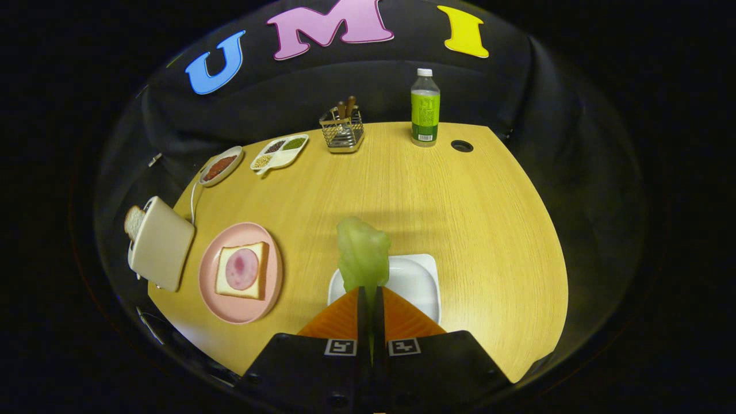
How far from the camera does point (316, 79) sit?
1.383ft

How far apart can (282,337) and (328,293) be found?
0.573ft

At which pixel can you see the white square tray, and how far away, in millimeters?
(417, 282), 219 millimeters

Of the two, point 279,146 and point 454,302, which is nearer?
point 454,302

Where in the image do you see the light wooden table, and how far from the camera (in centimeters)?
[460, 207], 29.3 centimeters

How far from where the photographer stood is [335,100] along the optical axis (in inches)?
19.74

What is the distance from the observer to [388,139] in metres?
0.455

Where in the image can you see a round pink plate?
[209, 287]

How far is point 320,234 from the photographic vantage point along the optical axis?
295mm

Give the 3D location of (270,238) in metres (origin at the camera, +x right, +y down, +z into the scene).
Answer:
(-0.158, 0.042, 0.259)

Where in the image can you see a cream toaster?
(164, 244)

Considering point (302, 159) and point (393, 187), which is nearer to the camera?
point (393, 187)

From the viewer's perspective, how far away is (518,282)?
0.621ft

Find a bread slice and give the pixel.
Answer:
(134, 221)

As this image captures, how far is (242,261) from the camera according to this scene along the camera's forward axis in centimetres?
23.9

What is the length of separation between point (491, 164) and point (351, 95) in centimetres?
47.8

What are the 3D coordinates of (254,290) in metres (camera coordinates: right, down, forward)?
(-0.174, 0.128, 0.215)

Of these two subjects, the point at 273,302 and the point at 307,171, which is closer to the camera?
the point at 273,302

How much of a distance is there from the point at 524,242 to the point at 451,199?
15.5 centimetres

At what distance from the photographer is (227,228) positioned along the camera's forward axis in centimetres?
28.2

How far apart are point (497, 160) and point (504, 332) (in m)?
0.408

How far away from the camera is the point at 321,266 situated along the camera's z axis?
0.258m
